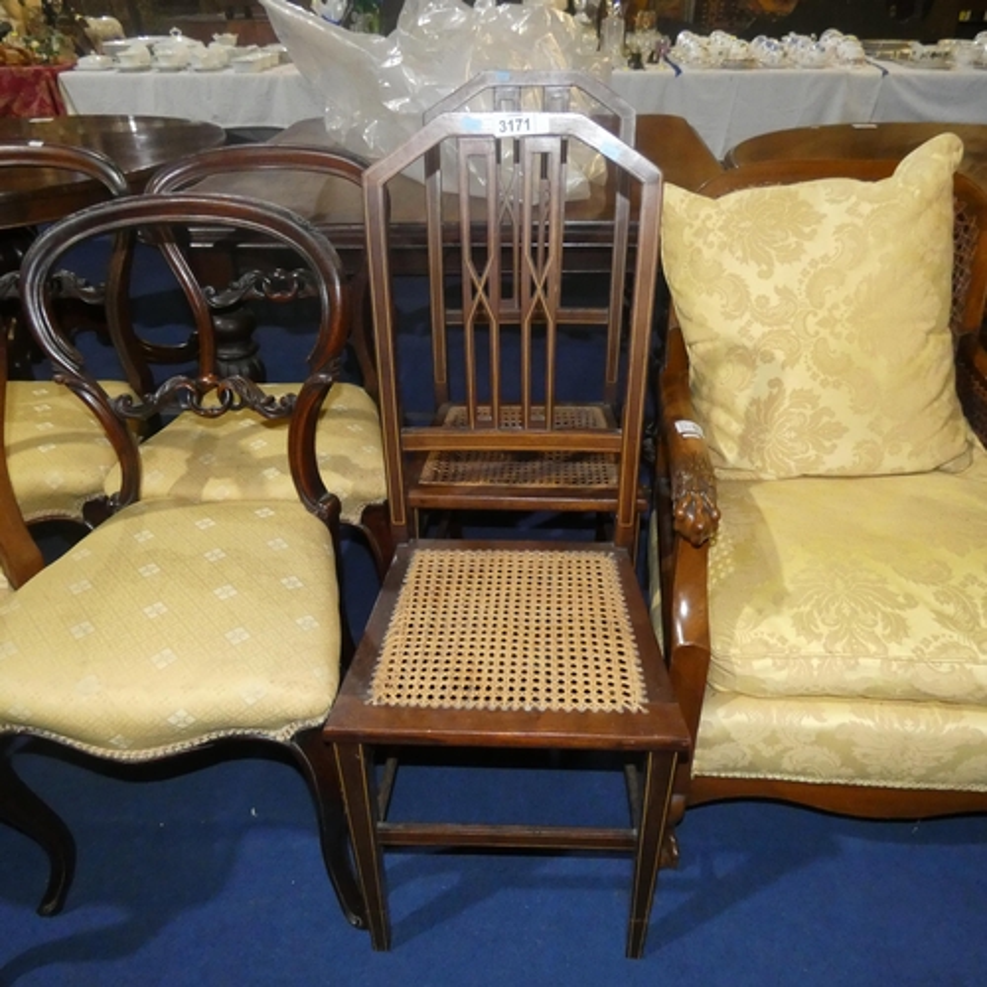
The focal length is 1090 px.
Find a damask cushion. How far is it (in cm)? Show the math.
Pixel: (824, 320)
Edge pixels: (812, 182), (832, 474)
Size in the image = sqrt((832 - 812)**2 + (474 - 182)**2) = 293 px
Physical size ~ 43.0 cm
Depth = focal length * physical size / size in the image = 1090 * 43.0 / 293 = 160.0 cm
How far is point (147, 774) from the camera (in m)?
1.76
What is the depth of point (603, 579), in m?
1.51
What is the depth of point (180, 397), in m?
1.54
